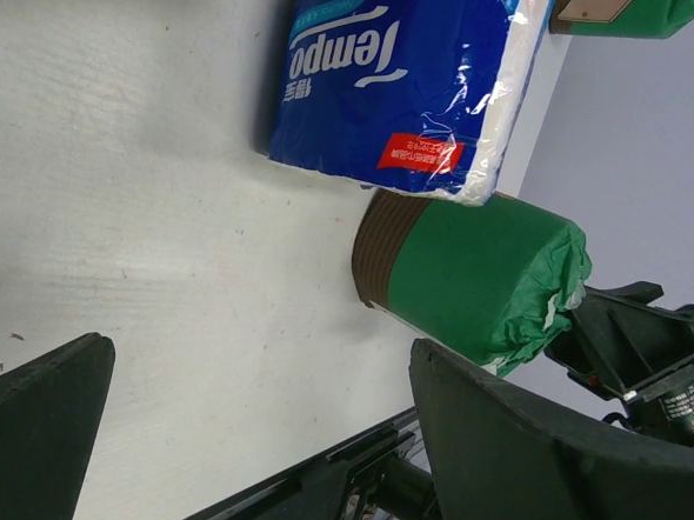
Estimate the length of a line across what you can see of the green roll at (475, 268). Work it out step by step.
Actual size ≈ 14.2 cm
Opposite edges: (367, 214), (561, 311)
Apparent size = √((561 - 367)² + (311 - 214)²) = 217 px
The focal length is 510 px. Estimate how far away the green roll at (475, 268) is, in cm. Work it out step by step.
Depth = focal length · actual size / apparent size = 510 · 14.2 / 217 = 33.4 cm
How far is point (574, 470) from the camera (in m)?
0.066
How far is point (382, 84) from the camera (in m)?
0.192
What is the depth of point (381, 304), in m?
0.380
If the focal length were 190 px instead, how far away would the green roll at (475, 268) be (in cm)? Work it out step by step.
Depth = focal length · actual size / apparent size = 190 · 14.2 / 217 = 12.4 cm
